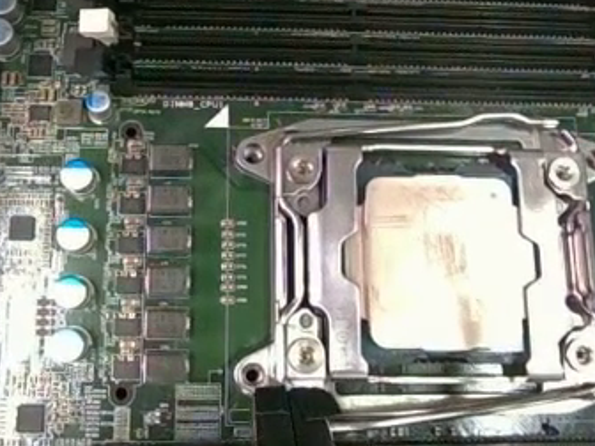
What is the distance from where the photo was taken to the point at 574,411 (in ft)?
0.614

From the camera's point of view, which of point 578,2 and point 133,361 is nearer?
point 133,361

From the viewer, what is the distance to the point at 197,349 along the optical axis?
6.96 inches

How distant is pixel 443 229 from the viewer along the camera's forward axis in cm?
18.1

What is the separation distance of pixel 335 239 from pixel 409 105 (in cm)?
4.4

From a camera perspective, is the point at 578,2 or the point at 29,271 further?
the point at 578,2

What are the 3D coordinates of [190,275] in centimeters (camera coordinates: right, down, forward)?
(-2.7, 1.3, 17.9)

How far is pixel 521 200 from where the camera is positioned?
0.609 ft

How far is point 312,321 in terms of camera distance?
0.178 m

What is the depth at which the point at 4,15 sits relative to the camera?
17.3 cm

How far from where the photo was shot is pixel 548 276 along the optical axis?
0.605 feet

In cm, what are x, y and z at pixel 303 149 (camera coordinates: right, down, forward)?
(0.1, -1.9, 18.2)

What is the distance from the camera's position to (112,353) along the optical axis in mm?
174

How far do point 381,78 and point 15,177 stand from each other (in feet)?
0.331

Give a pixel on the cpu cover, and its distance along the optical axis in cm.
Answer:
(337, 252), 17.8 cm

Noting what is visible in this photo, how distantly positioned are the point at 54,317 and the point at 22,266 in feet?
0.050

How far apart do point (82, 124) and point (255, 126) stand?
0.150 ft

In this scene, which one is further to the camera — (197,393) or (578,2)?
(578,2)
